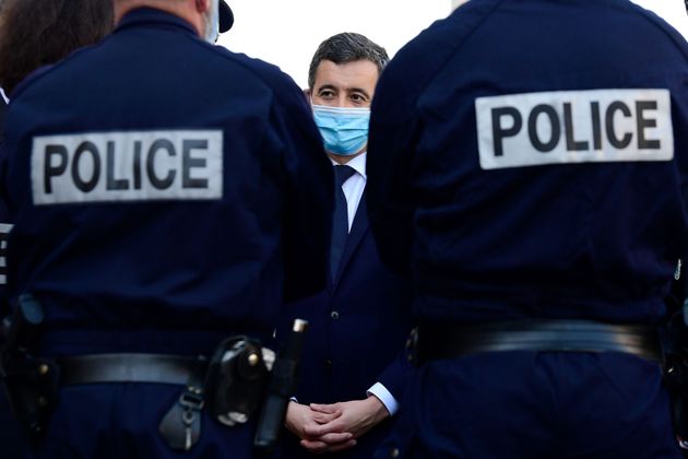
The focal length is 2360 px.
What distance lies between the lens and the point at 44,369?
6090 mm

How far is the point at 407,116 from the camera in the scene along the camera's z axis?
632 cm

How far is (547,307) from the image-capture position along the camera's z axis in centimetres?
594

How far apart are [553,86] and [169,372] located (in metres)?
1.22

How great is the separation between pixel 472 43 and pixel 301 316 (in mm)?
2447

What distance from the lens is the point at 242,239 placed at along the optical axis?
6.18 m

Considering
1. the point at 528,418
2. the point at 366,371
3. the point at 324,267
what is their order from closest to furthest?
the point at 528,418 < the point at 324,267 < the point at 366,371

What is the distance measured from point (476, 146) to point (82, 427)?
1.23 meters

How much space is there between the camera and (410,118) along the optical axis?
248 inches

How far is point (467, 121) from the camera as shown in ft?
20.0

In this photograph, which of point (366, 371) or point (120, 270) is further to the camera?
point (366, 371)

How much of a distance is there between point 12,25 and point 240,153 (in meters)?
2.09

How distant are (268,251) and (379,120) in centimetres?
52

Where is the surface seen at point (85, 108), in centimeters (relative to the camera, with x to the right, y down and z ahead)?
(-69, -32, 627)

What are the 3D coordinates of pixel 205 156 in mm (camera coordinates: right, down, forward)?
(-358, -188, 6109)

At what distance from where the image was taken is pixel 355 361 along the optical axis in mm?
8289

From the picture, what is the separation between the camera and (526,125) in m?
5.98

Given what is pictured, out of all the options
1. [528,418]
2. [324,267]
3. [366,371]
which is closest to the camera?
[528,418]

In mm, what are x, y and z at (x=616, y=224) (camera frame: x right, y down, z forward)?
(691, -12, 5988)

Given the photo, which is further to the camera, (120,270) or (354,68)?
(354,68)

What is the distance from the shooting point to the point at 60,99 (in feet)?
20.9

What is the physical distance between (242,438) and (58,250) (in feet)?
2.26

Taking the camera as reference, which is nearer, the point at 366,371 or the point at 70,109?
the point at 70,109
